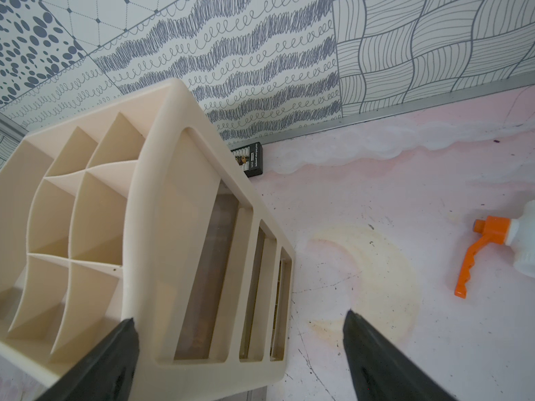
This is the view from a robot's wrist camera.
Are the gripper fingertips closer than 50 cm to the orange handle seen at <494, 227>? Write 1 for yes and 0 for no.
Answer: 1
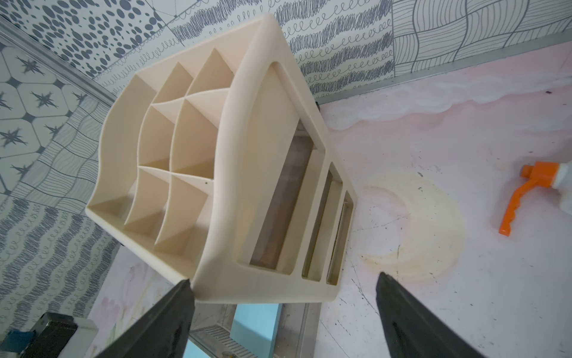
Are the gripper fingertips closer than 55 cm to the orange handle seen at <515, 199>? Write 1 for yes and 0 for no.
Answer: 1
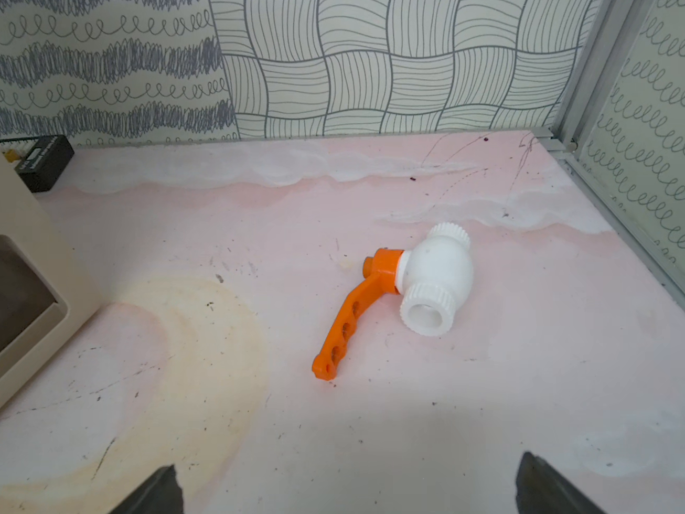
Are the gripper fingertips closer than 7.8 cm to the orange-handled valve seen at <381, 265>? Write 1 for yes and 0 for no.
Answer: 0
